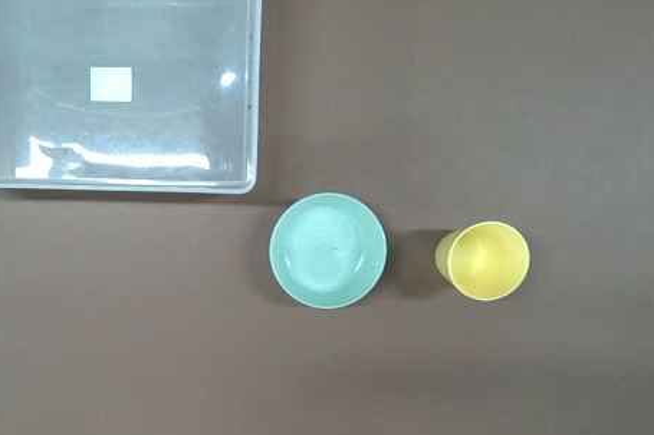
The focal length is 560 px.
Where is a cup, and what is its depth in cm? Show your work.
Position in the image: (483, 259)
Edge pixels: (472, 225), (496, 299)
Span in the image = sqrt((496 - 472)^2 + (299 - 225)^2) = 78 px
Actual span ≈ 8.1 cm
Distance from the camera = focal length * actual span / span in the image = 560 * 8.1 / 78 = 58.2 cm
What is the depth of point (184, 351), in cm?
64.0
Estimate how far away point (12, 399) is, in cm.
65.6
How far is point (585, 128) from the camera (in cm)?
58.8
